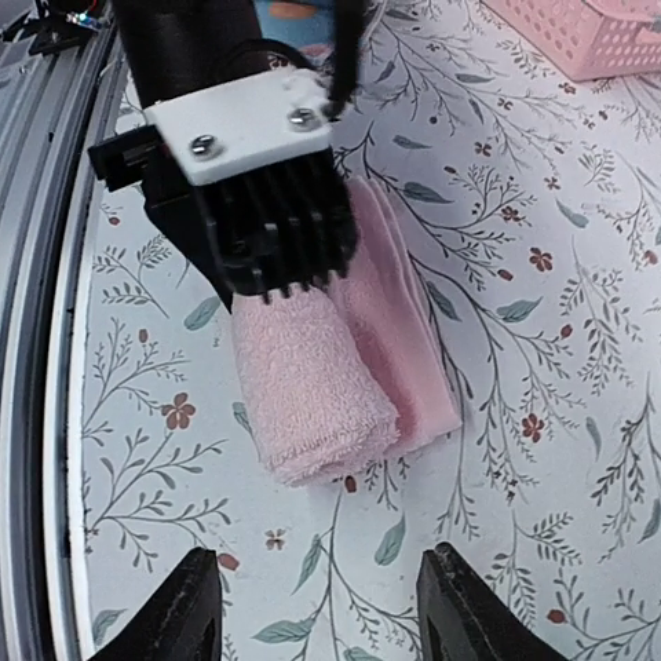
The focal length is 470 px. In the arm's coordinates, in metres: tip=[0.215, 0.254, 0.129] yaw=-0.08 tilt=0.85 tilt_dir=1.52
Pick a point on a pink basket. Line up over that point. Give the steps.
Pink basket: pixel (591, 37)
Spot straight below the gripper: (327, 541)
Error right in the picture ~ 0.227 m
Error up in the picture ~ 0.336 m
Picture right, in the arm's axes = (cos(yaw), sin(yaw)) = (cos(-0.08), sin(-0.08)) = (0.997, -0.080)
Picture up, in the arm's axes = (-sin(yaw), cos(yaw)) = (0.080, 0.997)
Move = error right * picture right + error up * picture up = 0.227 * (0.997, -0.080) + 0.336 * (0.080, 0.997) = (0.253, 0.317) m
New position = tip + move = (0.215, 0.254) + (0.253, 0.317) = (0.468, 0.571) m
Distance to move = sqrt(0.253**2 + 0.317**2) = 0.406 m
Lined up before moving (within 0.02 m)? 0.406 >= 0.02, so no
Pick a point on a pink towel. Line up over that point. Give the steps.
Pink towel: pixel (340, 372)
Spot straight below the gripper: (327, 541)
Error right in the picture ~ 0.008 m
Error up in the picture ~ 0.067 m
Picture right, in the arm's axes = (cos(yaw), sin(yaw)) = (cos(-0.08), sin(-0.08)) = (0.997, -0.080)
Picture up, in the arm's axes = (-sin(yaw), cos(yaw)) = (0.080, 0.997)
Move = error right * picture right + error up * picture up = 0.008 * (0.997, -0.080) + 0.067 * (0.080, 0.997) = (0.013, 0.066) m
New position = tip + move = (0.215, 0.254) + (0.013, 0.066) = (0.228, 0.320) m
Distance to move = sqrt(0.013**2 + 0.066**2) = 0.067 m
Lined up before moving (within 0.02 m)? 0.067 >= 0.02, so no
